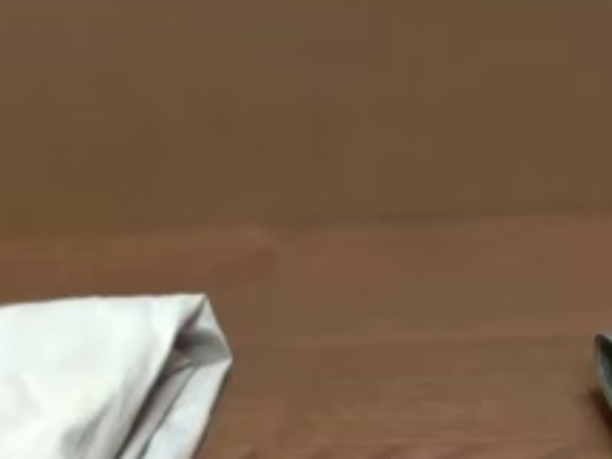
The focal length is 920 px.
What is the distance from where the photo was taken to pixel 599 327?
476 millimetres

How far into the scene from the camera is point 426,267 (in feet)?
1.811

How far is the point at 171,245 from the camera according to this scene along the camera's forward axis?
60.7cm

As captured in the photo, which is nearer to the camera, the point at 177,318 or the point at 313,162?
the point at 177,318

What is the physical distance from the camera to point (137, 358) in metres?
0.383

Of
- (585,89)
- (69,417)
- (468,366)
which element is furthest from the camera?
(585,89)

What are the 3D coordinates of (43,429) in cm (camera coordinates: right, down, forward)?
(-9.7, 7.4, 33.5)

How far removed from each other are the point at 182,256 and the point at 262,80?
0.121 m

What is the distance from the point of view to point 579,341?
466 mm

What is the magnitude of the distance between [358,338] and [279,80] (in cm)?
18.7

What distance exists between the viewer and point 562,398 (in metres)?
0.421

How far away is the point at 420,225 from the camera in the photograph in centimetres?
60.9

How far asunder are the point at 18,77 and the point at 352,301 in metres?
0.258

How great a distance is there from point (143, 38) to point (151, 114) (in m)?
0.048

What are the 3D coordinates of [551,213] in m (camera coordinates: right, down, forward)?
(0.162, -0.009, 0.615)

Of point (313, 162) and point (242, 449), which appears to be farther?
point (313, 162)

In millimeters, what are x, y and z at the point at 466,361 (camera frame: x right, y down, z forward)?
(80, 66, 455)

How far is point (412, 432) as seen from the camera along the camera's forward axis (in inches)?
15.83

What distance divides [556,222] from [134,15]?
29.4 centimetres

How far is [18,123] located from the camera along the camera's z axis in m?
0.606

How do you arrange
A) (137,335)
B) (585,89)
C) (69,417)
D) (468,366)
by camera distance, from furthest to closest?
1. (585,89)
2. (468,366)
3. (137,335)
4. (69,417)

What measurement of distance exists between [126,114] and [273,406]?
253 mm
